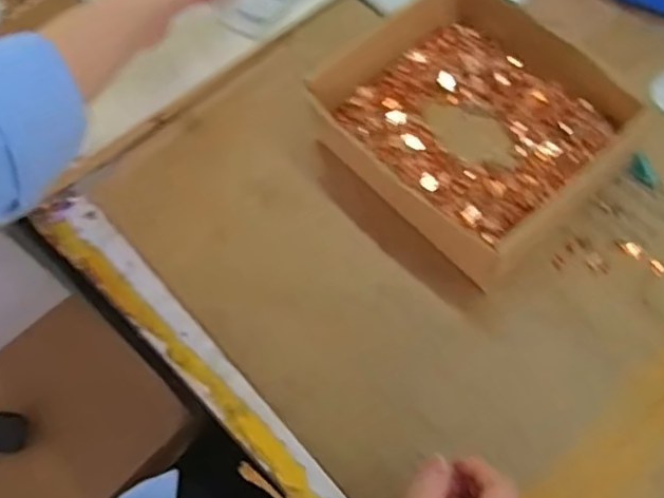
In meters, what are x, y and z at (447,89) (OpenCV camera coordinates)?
(0.100, -0.138, 0.583)

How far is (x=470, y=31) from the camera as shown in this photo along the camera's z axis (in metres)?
0.587

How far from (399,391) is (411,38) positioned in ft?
0.938

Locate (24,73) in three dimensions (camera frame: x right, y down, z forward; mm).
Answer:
(-191, -109, 435)

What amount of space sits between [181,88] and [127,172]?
9.1 centimetres

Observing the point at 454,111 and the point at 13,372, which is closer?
the point at 454,111

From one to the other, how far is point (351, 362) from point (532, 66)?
0.954ft

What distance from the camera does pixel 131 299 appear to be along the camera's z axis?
54.7 cm

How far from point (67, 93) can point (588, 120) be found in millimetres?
387

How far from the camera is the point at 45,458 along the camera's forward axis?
0.878m

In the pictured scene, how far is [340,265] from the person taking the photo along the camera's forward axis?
21.20 inches

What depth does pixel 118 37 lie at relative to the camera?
497 mm

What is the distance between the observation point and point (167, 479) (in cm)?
55.1

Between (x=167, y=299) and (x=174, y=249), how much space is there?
0.143 feet

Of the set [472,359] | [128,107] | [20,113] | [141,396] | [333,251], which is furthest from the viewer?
[141,396]

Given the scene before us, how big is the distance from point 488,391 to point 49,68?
1.200 ft

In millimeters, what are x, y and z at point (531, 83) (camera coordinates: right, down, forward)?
(169, -139, 566)

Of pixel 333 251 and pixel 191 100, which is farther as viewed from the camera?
pixel 191 100

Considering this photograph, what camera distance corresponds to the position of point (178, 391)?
884mm

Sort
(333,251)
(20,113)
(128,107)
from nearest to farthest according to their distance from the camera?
(20,113), (333,251), (128,107)

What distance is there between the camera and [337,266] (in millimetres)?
538

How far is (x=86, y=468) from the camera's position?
870mm

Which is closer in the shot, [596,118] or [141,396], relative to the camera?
[596,118]
